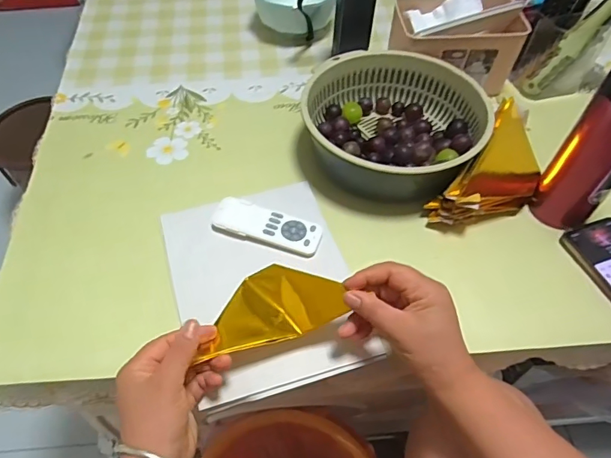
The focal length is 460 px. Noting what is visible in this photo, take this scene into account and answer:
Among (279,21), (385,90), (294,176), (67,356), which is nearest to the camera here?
(67,356)

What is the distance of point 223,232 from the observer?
535mm

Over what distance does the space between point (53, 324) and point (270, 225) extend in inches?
10.16

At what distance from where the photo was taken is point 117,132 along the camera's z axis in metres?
0.658

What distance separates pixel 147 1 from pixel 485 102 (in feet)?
2.181

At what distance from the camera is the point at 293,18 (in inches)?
30.10

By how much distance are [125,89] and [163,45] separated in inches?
4.84

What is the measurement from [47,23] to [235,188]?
5.597 feet

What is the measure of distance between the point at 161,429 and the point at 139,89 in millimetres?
550

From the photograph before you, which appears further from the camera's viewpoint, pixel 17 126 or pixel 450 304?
pixel 17 126

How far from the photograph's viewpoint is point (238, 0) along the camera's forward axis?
88.4 centimetres

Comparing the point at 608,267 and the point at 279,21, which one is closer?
the point at 608,267

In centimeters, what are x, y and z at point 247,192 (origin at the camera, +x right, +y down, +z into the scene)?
(-7.6, -4.6, 60.0)

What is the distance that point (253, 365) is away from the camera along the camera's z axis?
446 mm

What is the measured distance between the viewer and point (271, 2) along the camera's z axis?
2.468ft

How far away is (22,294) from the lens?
0.483 m

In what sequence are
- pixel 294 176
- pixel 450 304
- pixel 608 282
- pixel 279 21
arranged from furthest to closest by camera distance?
pixel 279 21
pixel 294 176
pixel 608 282
pixel 450 304

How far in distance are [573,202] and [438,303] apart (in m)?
0.248

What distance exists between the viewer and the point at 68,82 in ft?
2.386

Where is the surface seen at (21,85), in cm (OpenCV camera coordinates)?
(-98.6, -49.7, 157.5)

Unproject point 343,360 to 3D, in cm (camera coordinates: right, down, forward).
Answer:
(3.6, 12.9, 45.0)

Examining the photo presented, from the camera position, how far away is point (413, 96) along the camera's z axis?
67.9 cm

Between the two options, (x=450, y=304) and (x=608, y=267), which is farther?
(x=608, y=267)
